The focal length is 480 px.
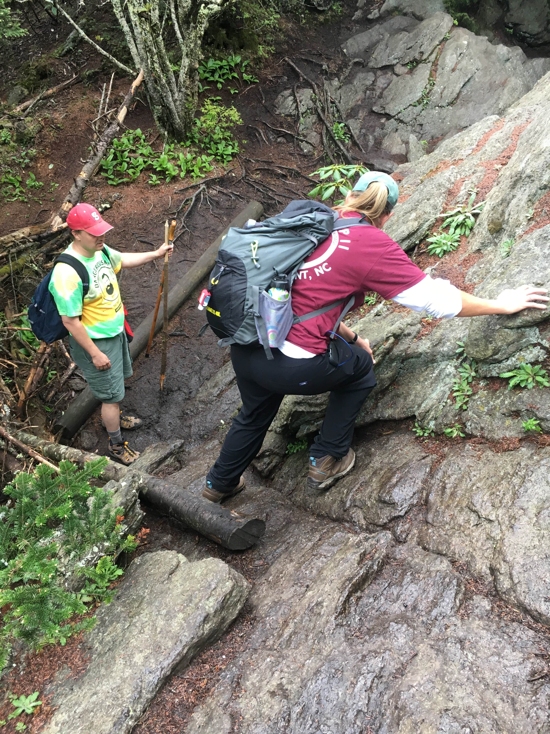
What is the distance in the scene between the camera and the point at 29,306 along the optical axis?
15.2ft

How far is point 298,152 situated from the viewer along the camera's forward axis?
38.3 feet

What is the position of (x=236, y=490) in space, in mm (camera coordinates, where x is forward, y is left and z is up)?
(4445, 359, -1145)

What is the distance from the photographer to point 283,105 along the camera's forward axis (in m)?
12.3

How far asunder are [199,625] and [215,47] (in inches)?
523

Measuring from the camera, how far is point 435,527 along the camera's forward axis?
3398 millimetres

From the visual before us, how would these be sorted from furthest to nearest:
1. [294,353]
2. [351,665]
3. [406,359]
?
[406,359]
[294,353]
[351,665]

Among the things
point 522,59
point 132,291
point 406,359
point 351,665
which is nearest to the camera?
point 351,665

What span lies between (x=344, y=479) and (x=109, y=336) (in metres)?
2.72

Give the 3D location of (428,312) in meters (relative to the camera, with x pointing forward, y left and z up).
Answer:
(3.04, -0.97, 0.34)

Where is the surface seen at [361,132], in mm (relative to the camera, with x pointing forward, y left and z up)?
(12156, -2191, 5948)

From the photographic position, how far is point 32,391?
5.90 metres

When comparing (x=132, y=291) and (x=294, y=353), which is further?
(x=132, y=291)

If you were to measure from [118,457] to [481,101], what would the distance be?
11377 millimetres

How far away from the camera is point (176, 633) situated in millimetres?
2852

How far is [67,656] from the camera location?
2.85 m

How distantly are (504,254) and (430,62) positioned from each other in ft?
33.3

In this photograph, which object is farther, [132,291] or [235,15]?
[235,15]

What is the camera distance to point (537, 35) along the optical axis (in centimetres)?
1277

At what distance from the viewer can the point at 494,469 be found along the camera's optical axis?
3.39 metres

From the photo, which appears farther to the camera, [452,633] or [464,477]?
[464,477]

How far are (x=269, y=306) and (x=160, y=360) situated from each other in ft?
15.6

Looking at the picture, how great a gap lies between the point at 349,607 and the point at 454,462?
1.35 meters
